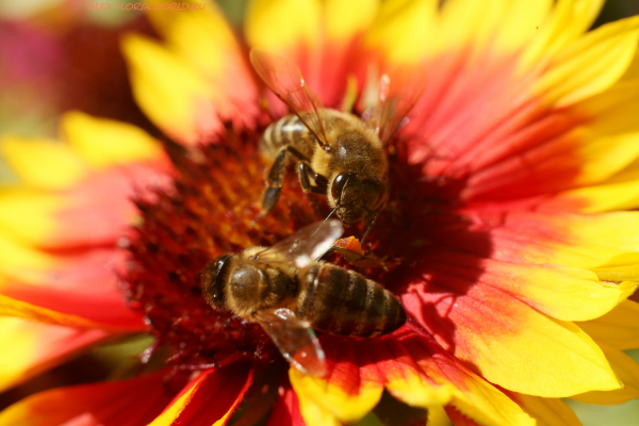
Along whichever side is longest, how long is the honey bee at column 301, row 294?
Approximately 0.5 inches.

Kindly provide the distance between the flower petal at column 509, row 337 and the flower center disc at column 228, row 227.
About 0.9 inches, straight-line.

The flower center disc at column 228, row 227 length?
Around 1.0 inches long.

